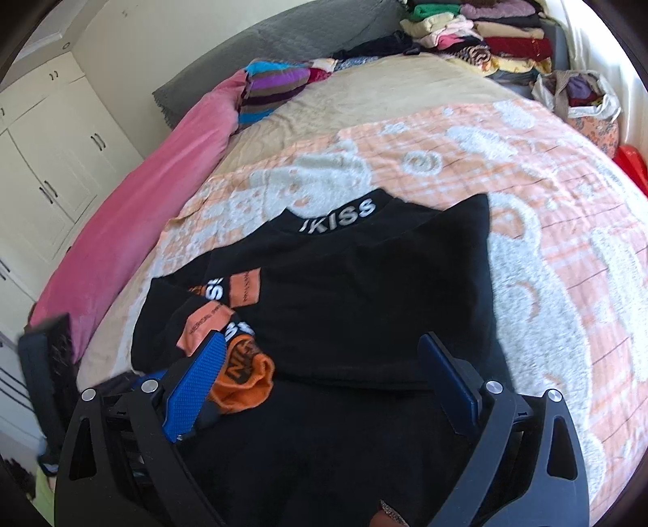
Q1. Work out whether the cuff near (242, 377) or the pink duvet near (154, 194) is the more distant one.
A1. pink duvet

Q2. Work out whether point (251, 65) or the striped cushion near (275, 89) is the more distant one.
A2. striped cushion near (275, 89)

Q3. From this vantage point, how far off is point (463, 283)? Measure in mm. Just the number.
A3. 165

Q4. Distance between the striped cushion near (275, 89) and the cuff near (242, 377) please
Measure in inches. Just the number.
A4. 43.5

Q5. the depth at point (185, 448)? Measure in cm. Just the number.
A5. 17.1

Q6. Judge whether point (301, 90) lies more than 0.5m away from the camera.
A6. yes

